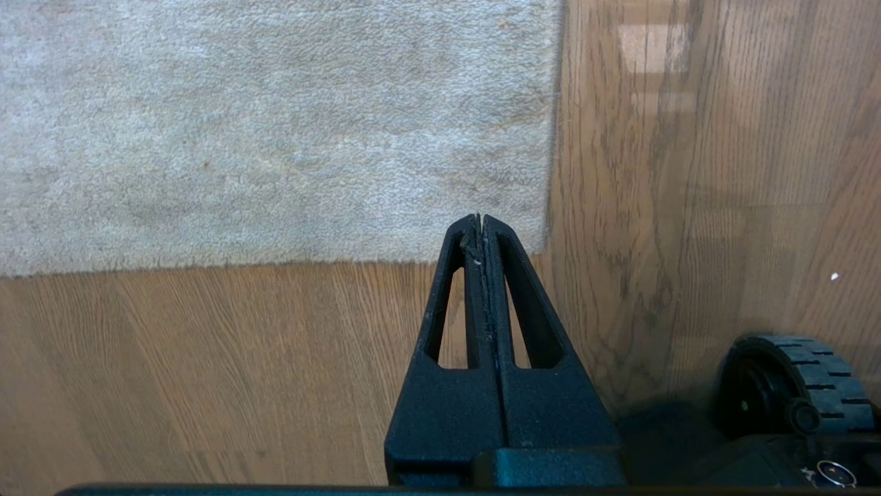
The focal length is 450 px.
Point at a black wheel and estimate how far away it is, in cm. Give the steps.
Pixel: (787, 381)
Endpoints: (719, 388), (858, 382)
Size in the image = √((858 - 719)² + (388 - 382)²) = 139 px
Actual size ≈ 13.5 cm
Depth = focal length × actual size / size in the image = 450 × 13.5 / 139 = 43.7 cm
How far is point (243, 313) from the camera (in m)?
0.529
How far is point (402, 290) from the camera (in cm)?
50.5
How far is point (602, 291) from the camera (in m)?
0.496
